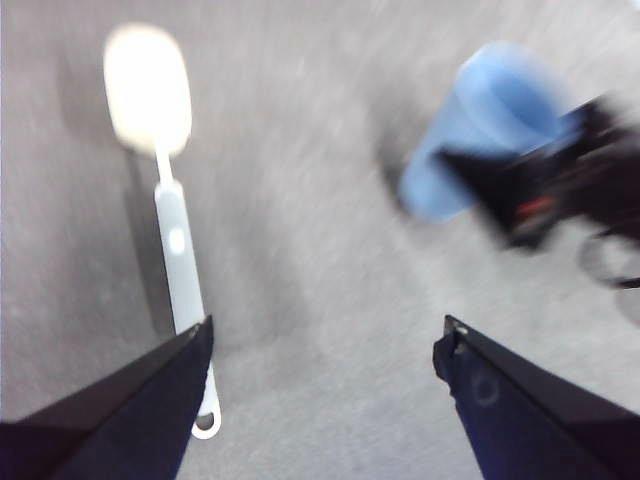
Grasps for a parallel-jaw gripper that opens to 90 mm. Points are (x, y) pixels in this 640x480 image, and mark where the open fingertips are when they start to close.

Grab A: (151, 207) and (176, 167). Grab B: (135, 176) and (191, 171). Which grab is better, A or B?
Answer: B

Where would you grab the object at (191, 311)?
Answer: [[136, 189], [191, 184]]

